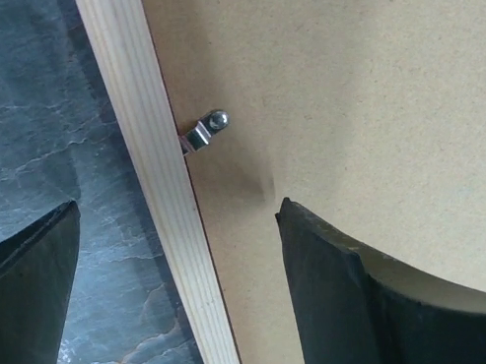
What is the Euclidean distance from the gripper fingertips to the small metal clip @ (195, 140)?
25mm
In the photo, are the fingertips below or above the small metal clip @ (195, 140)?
below
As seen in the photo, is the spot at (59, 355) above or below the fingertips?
below
